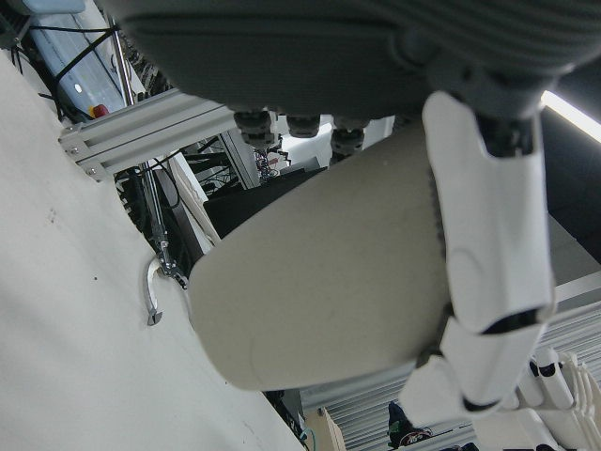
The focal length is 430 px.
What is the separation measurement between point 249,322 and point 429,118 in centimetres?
7.4

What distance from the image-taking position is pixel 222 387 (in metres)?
0.724

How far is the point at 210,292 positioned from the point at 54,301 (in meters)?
0.338

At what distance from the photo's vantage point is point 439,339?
106mm

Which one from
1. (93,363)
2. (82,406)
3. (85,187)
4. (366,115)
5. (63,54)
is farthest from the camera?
(63,54)

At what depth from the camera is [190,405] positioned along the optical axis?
0.589m

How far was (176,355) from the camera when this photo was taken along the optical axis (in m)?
0.600

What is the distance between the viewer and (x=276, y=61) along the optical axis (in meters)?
0.079

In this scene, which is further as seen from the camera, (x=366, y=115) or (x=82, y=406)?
(x=82, y=406)

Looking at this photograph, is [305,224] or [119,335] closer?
[305,224]

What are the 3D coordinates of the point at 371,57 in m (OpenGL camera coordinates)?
(0.012, 0.030, -0.077)

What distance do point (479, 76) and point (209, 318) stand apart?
0.096 meters

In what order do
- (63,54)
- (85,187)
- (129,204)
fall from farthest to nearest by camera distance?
(63,54) → (129,204) → (85,187)

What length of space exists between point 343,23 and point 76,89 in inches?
28.92

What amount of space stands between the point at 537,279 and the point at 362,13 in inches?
2.18

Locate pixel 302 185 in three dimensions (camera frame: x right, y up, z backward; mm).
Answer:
(0, 11, -123)

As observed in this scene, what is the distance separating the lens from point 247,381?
0.128 m

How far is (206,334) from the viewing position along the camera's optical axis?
0.130 meters

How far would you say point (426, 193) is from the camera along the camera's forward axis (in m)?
0.102

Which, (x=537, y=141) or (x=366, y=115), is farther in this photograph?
(x=366, y=115)

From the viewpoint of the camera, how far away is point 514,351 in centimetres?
8.4

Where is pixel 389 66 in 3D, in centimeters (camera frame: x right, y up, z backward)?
(1.6, 2.9, -7.9)

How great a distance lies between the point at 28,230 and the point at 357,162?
1.263ft
